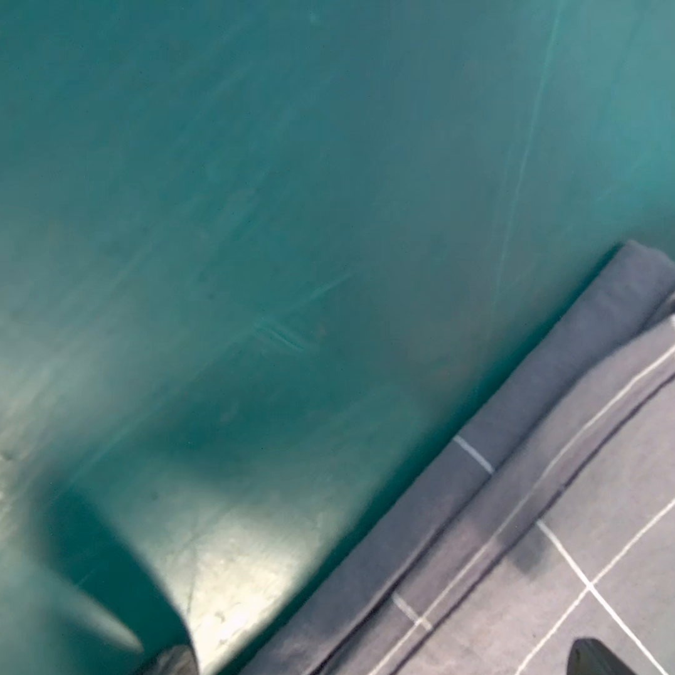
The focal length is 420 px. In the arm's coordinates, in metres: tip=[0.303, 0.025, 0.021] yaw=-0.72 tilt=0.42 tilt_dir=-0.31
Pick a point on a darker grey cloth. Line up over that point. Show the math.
Darker grey cloth: at (630, 534)
Where the gripper would land: (378, 608)
Gap right in the picture ≈ 0.078 m
Gap up in the picture ≈ 0.001 m
Picture right, in the arm's axes = (cos(yaw), sin(yaw)) = (cos(-0.72), sin(-0.72)) = (0.752, -0.659)
Picture up, in the arm's axes = (-sin(yaw), cos(yaw)) = (0.659, 0.752)
Move = gap right × picture right + gap up × picture up = 0.078 × (0.752, -0.659) + 0.001 × (0.659, 0.752) = (0.059, -0.051) m
New position = tip + move = (0.303, 0.025) + (0.059, -0.051) = (0.362, -0.026) m
Distance to move = √(0.059² + (-0.051)²) = 0.078 m
Lined up before the move (within 0.02 m)? 0.078 ≥ 0.02, so no
